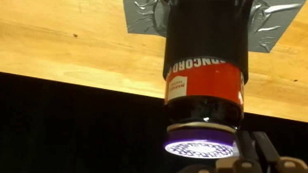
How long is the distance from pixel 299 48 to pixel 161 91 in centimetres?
23.4

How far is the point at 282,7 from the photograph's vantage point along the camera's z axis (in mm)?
288

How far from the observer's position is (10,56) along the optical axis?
0.449 m

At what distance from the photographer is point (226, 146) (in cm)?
23.6

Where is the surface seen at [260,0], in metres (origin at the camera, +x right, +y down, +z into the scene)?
(0.101, -0.082, 0.284)

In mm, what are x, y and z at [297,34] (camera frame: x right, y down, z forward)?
(158, -59, 323)

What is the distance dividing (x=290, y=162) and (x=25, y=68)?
435 mm

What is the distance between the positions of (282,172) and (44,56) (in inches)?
15.14

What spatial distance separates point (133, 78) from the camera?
1.557 ft

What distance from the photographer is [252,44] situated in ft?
1.157

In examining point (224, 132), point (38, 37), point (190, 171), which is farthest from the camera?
point (38, 37)

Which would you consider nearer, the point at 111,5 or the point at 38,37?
the point at 111,5

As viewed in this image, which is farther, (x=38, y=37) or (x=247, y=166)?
(x=38, y=37)

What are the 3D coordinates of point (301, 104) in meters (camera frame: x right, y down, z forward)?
(0.260, 0.031, 0.507)

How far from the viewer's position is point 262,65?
395 millimetres

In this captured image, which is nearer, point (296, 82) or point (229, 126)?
point (229, 126)

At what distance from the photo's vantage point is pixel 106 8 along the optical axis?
32.6 centimetres

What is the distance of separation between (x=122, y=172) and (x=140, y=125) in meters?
0.122

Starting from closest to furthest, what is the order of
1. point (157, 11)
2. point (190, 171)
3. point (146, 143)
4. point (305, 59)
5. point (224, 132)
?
1. point (190, 171)
2. point (224, 132)
3. point (157, 11)
4. point (305, 59)
5. point (146, 143)

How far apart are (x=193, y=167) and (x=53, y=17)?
0.285 m

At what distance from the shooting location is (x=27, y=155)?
0.670 meters

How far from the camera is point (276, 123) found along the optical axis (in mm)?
771

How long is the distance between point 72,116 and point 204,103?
54.1 centimetres
